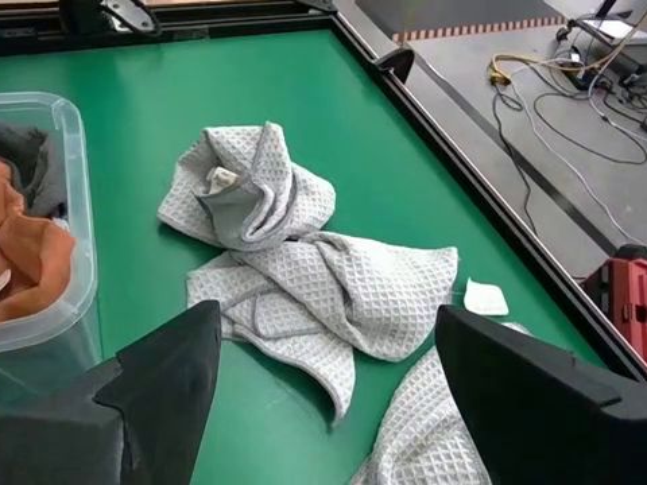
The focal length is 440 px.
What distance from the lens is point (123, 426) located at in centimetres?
5.5

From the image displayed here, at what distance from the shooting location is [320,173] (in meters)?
0.52

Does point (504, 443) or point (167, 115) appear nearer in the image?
point (504, 443)

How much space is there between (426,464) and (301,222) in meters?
0.22

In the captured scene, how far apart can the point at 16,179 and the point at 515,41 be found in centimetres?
325.6

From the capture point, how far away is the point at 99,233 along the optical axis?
402mm

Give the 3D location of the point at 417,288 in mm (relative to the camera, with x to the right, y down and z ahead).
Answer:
(79, 40, 380)

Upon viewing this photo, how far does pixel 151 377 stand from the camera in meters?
0.07

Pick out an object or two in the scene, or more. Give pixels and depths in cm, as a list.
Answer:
- loose light grey towels [299, 256]: 38.4 cm

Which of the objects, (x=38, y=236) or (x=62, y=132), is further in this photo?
(x=62, y=132)

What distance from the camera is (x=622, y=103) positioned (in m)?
2.63

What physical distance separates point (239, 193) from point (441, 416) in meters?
0.24

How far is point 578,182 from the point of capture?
82.59 inches

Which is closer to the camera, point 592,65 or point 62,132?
point 62,132

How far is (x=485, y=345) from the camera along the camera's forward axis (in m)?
0.09

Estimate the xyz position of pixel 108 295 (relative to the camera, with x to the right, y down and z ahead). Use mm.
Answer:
(-187, 46, 367)

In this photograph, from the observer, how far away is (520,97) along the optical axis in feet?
8.13

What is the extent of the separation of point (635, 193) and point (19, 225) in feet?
8.21
